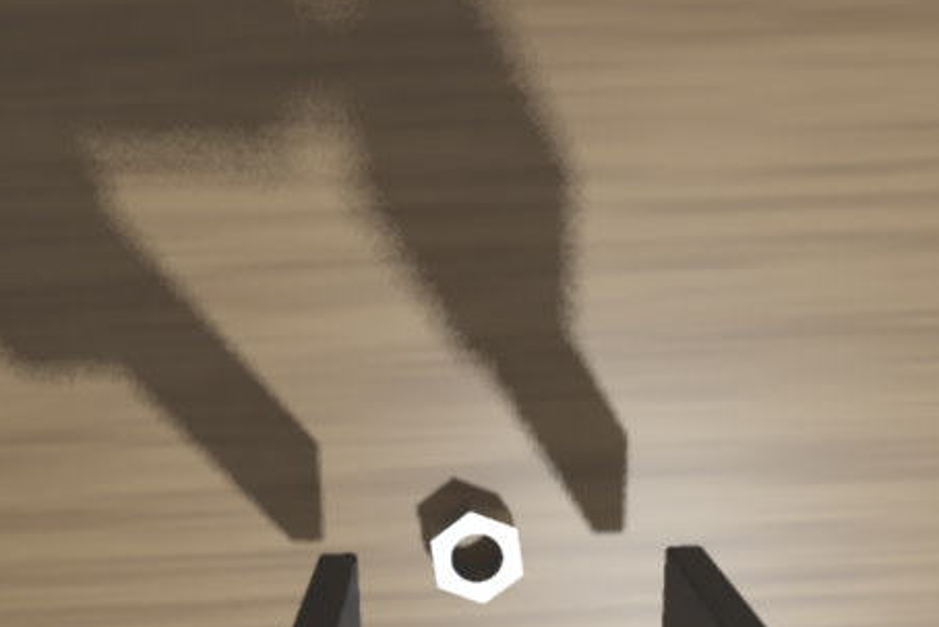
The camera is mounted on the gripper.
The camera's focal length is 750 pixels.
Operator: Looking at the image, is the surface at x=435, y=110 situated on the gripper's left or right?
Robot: Easy: left.
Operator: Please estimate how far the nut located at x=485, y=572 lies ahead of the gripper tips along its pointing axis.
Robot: Approx. 1.9 centimetres.
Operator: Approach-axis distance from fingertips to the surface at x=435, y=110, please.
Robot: 2.2 centimetres more.
